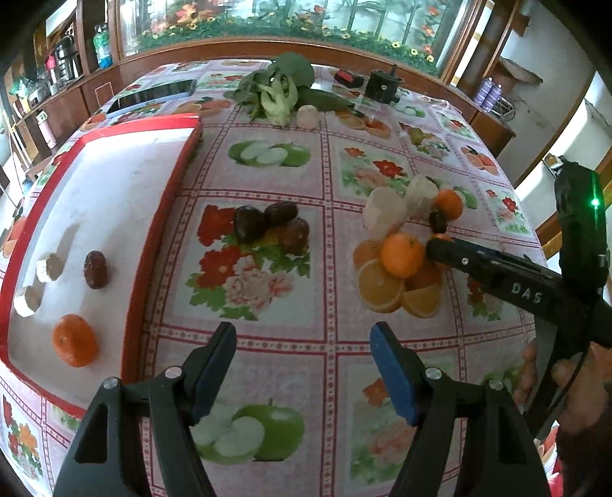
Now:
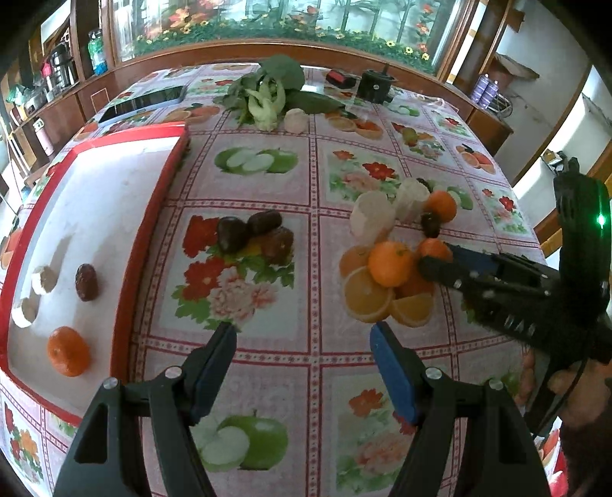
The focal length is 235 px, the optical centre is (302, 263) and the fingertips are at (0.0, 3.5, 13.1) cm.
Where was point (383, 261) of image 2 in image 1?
[394, 253]
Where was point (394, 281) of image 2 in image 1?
[405, 272]
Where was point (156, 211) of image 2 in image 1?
[170, 201]
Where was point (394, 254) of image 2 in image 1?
[405, 247]
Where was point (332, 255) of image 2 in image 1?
[346, 247]
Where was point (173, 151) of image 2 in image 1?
[188, 142]
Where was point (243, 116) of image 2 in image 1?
[255, 110]
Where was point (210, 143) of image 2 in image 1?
[223, 135]
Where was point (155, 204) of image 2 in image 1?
[169, 193]
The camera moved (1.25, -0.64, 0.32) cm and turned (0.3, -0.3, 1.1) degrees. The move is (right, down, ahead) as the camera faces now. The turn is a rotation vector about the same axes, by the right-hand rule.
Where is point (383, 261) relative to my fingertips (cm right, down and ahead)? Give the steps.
Match in image 1: (394, 253)
Lens distortion: too large to triangulate
Depth ≈ 16.2 cm
Right of the camera ≈ 5.8 cm
Down from the camera ≈ -0.1 cm
Offset = (right, down, depth) − fingertips = (5.8, -0.1, 16.2) − (0.0, 3.5, 13.1) = (5.8, -3.6, 3.1) cm
Is that point where the fingertips would close? no
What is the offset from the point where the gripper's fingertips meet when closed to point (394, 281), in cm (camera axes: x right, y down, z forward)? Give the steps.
Match in image 1: (405, 272)
Lens distortion: too large to triangulate
Depth ≈ 16.2 cm
Right of the camera ≈ 6.7 cm
Down from the camera ≈ 1.3 cm
Offset = (right, down, depth) − fingertips = (6.7, 1.3, 16.2) − (0.0, 3.5, 13.1) = (6.7, -2.2, 3.1) cm
Is that point where the fingertips would close? no
